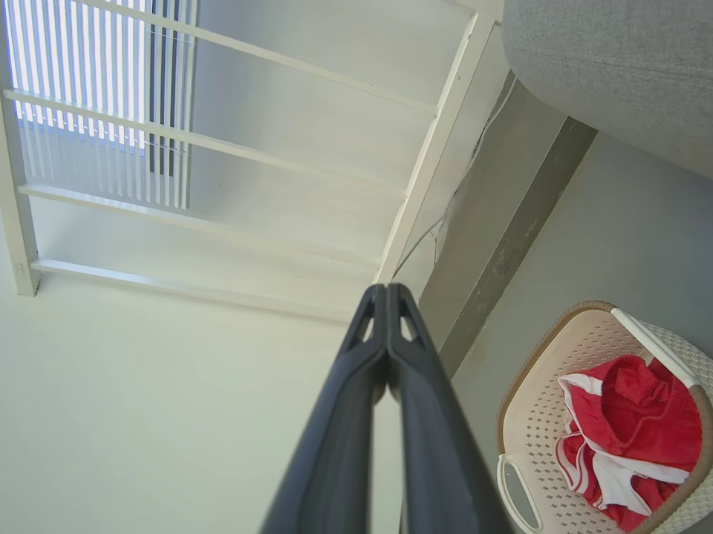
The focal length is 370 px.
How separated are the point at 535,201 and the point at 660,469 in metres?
0.49

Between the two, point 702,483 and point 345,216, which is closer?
point 702,483

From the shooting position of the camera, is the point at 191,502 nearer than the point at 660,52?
No

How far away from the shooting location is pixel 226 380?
39.04 inches

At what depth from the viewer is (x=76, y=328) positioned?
37.50 inches

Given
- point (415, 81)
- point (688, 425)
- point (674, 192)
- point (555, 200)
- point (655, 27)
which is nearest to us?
point (655, 27)

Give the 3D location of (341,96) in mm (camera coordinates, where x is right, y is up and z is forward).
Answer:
(-37, 449, 954)

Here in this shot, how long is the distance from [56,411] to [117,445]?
168 millimetres

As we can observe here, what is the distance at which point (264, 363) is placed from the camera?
1.02 metres

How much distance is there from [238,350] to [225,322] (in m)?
0.09

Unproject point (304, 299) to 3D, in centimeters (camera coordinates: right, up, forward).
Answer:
(-14.5, -9.4, 106.9)

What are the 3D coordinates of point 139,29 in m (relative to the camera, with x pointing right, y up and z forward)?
(-0.436, 0.480, 0.733)

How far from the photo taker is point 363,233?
1158 millimetres

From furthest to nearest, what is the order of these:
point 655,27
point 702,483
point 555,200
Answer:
1. point 555,200
2. point 702,483
3. point 655,27

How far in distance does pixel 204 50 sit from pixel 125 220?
499 millimetres

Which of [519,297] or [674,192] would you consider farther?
[519,297]

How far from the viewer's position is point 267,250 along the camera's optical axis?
1.08 meters

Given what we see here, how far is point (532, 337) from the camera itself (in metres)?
0.70

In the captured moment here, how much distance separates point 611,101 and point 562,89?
8.3cm

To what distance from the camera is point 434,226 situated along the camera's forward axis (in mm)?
1122

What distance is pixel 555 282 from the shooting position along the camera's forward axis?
2.199 feet

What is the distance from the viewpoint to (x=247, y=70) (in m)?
0.90

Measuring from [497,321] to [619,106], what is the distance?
2.084ft
